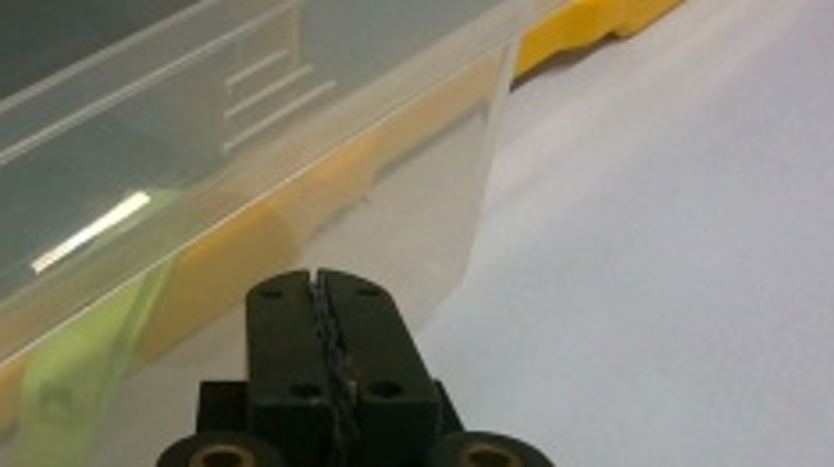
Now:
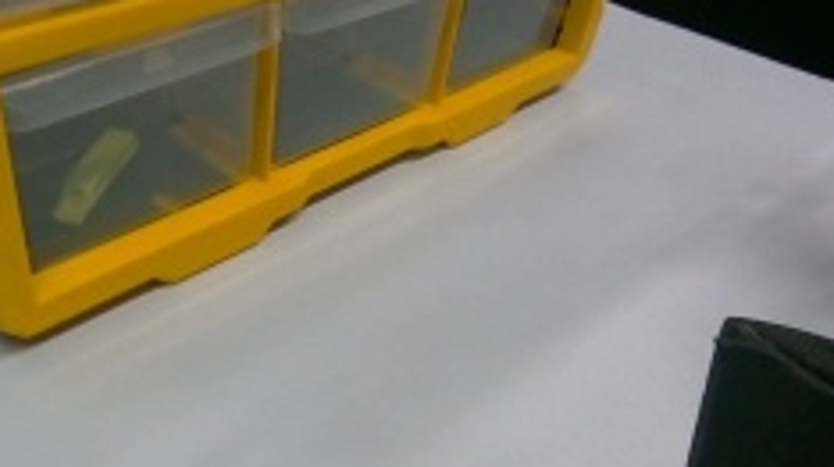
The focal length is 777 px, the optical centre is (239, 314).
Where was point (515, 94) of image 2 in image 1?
out of view
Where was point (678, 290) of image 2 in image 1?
out of view
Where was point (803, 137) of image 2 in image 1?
out of view
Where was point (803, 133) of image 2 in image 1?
out of view
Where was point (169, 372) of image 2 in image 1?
out of view
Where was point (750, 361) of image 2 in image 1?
on the gripper
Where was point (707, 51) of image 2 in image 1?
out of view
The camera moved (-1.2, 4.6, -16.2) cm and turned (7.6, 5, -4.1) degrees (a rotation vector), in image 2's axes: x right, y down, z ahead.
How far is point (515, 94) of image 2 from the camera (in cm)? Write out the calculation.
Same point in image 1: out of view, so can't triangulate
Estimated depth ≈ 43.4 cm
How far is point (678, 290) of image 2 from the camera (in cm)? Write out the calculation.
Same point in image 1: out of view, so can't triangulate
Estimated depth ≈ 34.0 cm
